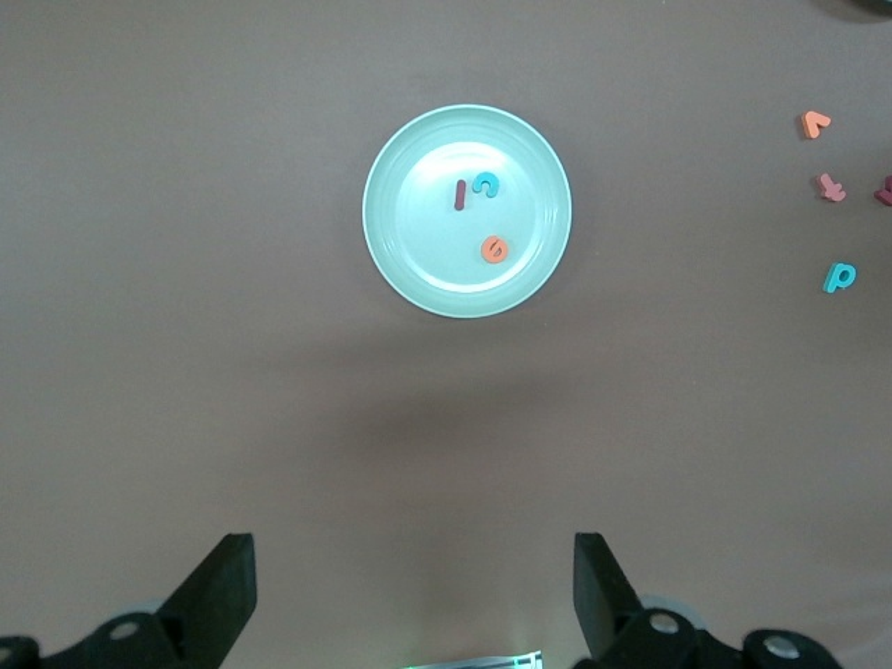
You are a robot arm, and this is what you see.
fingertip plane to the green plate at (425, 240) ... 37.8 cm
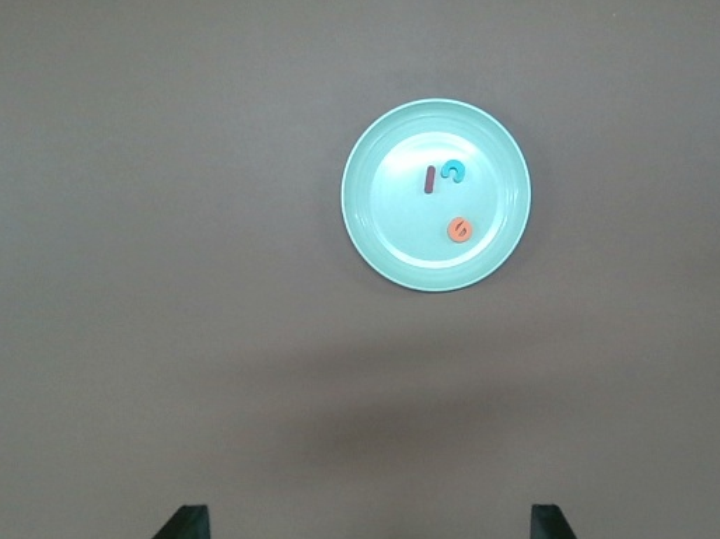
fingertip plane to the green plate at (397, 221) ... 43.3 cm
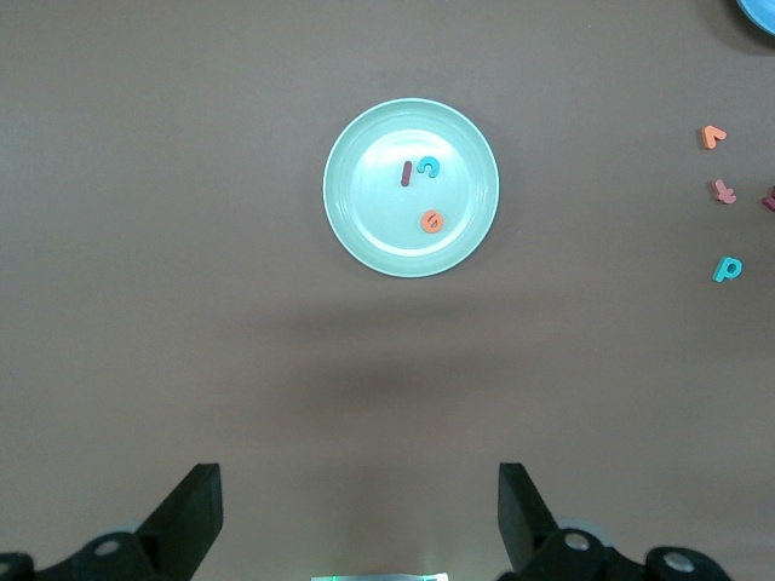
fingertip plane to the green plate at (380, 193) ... 39.4 cm
